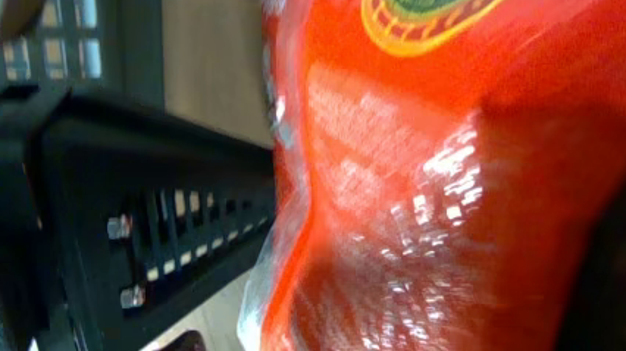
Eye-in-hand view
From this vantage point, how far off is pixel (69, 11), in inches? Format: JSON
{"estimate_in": 13.6}
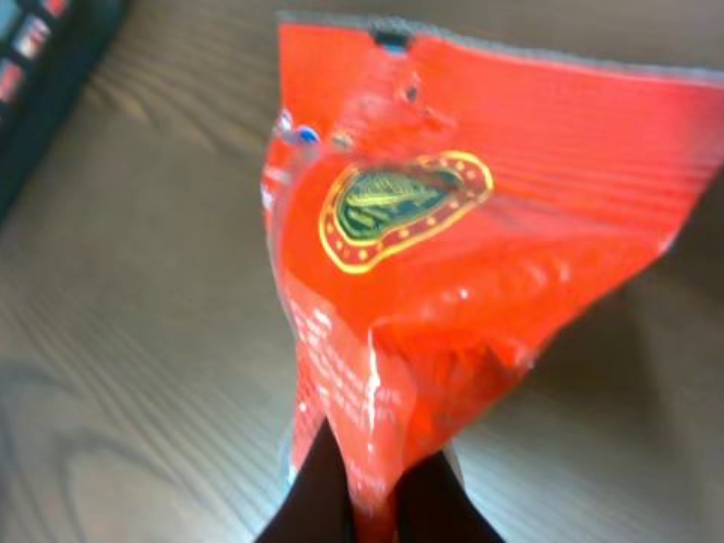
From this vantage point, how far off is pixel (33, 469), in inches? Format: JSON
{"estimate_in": 12.5}
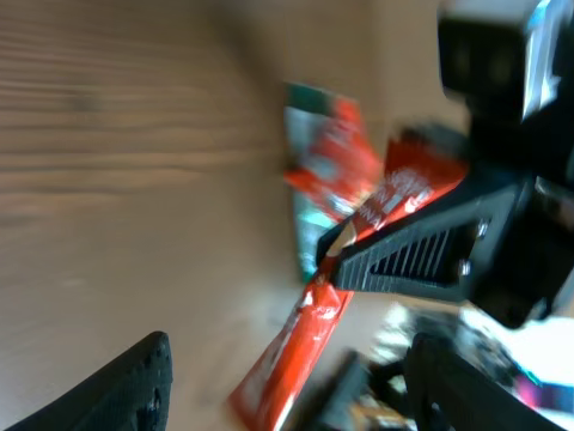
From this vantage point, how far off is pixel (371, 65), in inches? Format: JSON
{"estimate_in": 33.4}
